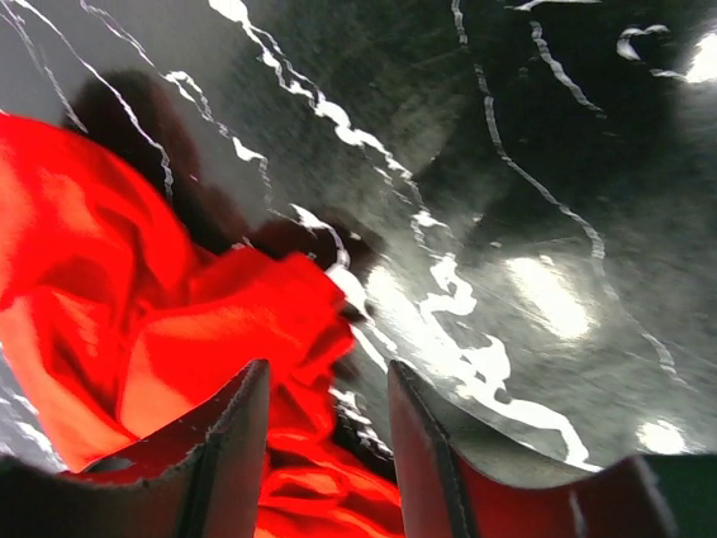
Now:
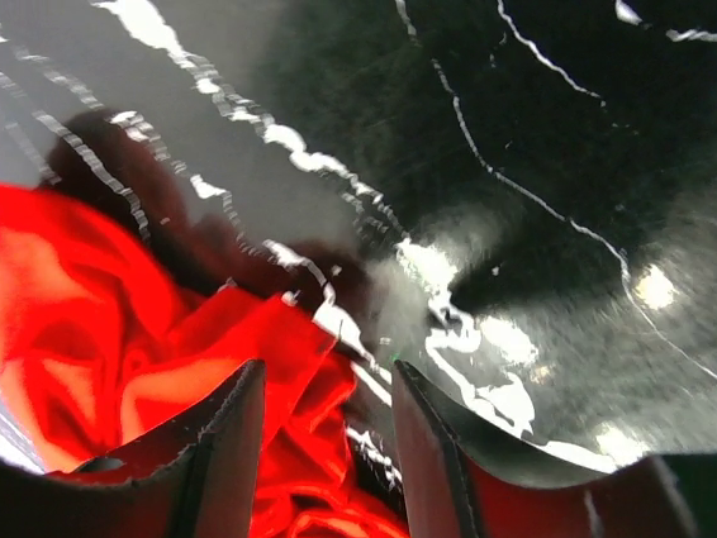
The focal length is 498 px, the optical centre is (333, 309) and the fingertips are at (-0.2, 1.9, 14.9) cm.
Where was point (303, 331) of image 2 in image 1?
[314, 289]
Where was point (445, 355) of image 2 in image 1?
[438, 318]
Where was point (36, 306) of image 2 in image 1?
[52, 244]
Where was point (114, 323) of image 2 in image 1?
[127, 270]
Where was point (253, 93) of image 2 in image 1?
[310, 71]
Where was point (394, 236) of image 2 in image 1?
[413, 209]
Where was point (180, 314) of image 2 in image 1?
[192, 268]
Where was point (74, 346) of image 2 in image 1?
[84, 287]
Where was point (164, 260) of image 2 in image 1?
[182, 215]
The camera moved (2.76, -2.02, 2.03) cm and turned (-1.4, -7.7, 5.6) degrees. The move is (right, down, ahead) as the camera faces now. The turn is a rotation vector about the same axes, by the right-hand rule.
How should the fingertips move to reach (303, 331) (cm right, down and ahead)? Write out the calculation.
Match in image 1: (314, 289)
Lens distortion: small
With the camera's turn undone = (314, 289) rotated by (1.4, 7.7, -5.6) degrees = (379, 275)
Disparity in x = 379 - 303 = 76 px
Pixels from centre = 379 - 333 = 46 px
Depth = (focal length * move right - pixels from centre * move ahead) / disparity = (498 * 2.76 - 46 * 2.03) / 76 = (1374.48 - 93.38) / 76 = 1281.1 / 76 = 16.9 cm
Right of the camera = (x - centre x) * depth / focal length = (303 - 333) * 16.9 / 498 = -1.0 cm
Down from the camera = (y - centre y) * depth / focal length = (331 - 309) * 16.9 / 498 = 0.7 cm
From the fingertips = (right, down, depth) - fingertips = (-1.0, 0.7, 16.9) - (-0.2, 1.9, 14.9) = (-0.8, -1.2, 2.0) cm
Between the fingers? no
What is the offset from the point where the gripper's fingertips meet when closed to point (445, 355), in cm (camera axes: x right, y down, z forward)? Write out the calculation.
Match in image 1: (438, 318)
Lens distortion: small
With the camera's turn undone = (438, 318) rotated by (1.4, 7.7, -5.6) degrees = (510, 292)
Disparity in x = 510 - 445 = 65 px
Pixels from centre = 510 - 333 = 177 px
Depth = (focal length * move right - pixels from centre * move ahead) / disparity = (498 * 2.76 - 177 * 2.03) / 65 = (1374.48 - 359.31) / 65 = 1015.17 / 65 = 15.6 cm
Right of the camera = (x - centre x) * depth / focal length = (445 - 333) * 15.6 / 498 = 3.5 cm
Down from the camera = (y - centre y) * depth / focal length = (355 - 309) * 15.6 / 498 = 1.4 cm
From the fingertips = (right, down, depth) - fingertips = (3.5, 1.4, 15.6) - (-0.2, 1.9, 14.9) = (3.7, -0.5, 0.7) cm
Between the fingers? maybe
